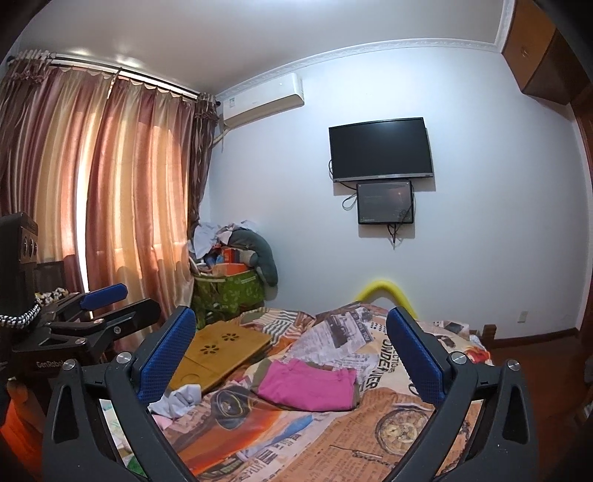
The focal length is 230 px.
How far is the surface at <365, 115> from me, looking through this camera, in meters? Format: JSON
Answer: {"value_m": 1.5}
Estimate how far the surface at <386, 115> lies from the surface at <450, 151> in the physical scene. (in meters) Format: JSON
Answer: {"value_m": 0.5}
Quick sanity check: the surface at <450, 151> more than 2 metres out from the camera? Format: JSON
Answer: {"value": false}
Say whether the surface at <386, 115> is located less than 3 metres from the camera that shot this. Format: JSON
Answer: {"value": true}
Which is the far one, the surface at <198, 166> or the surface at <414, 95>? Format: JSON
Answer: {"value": "surface at <198, 166>"}
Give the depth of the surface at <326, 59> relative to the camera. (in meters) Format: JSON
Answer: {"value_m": 1.6}
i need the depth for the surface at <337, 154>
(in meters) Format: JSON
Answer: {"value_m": 1.6}
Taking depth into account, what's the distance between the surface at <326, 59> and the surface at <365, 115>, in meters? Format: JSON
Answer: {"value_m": 0.7}
